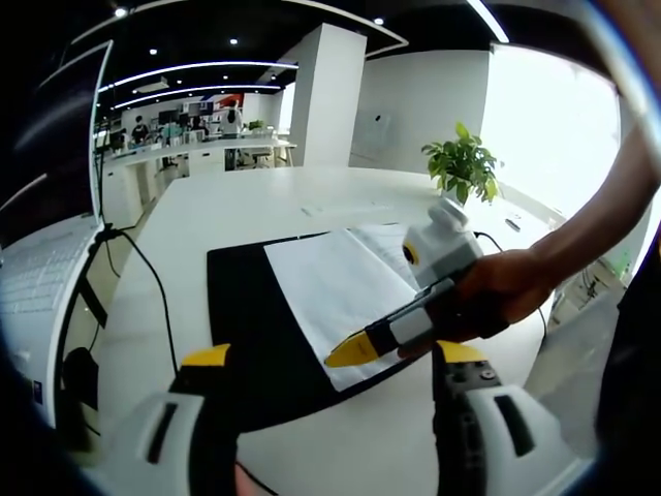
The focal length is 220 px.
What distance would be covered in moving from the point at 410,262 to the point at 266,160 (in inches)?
167.44

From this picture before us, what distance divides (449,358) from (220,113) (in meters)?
5.087

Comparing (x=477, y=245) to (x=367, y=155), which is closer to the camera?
(x=477, y=245)

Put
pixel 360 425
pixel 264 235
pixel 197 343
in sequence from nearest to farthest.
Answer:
1. pixel 360 425
2. pixel 197 343
3. pixel 264 235

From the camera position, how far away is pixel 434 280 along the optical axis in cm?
19.3

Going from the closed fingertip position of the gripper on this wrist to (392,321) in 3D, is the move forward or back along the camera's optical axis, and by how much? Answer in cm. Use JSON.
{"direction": "forward", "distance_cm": 5.4}

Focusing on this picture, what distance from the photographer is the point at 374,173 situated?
3.848 feet

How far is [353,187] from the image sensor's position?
836mm

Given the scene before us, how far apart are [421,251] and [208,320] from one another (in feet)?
0.882

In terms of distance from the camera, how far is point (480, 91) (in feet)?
5.449

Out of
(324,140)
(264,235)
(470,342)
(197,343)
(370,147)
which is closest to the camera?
(197,343)

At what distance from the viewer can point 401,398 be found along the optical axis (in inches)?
7.27

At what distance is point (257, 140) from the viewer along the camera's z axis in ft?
8.720

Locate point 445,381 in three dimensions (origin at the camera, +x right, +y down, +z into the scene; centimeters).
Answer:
(4.6, 5.4, 6.8)

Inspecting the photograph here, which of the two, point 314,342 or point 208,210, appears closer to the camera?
point 314,342

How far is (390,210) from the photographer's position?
0.662 metres

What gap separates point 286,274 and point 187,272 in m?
0.176

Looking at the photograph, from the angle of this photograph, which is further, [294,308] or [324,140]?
[324,140]

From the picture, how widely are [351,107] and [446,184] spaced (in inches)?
98.81

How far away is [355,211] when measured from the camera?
2.011 feet

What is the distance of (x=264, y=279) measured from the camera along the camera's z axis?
32.6cm

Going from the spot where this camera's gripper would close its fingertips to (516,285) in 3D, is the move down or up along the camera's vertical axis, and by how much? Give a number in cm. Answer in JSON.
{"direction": "up", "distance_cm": 2.6}

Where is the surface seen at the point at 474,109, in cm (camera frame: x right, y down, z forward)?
(172.3, -169.4, 183.5)

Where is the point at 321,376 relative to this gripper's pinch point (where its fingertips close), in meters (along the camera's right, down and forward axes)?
(-0.016, 0.079, 0.088)

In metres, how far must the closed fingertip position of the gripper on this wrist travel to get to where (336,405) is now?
0.116

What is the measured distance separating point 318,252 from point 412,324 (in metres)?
0.262

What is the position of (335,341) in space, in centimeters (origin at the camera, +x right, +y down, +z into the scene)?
(0.2, 11.2, 24.4)
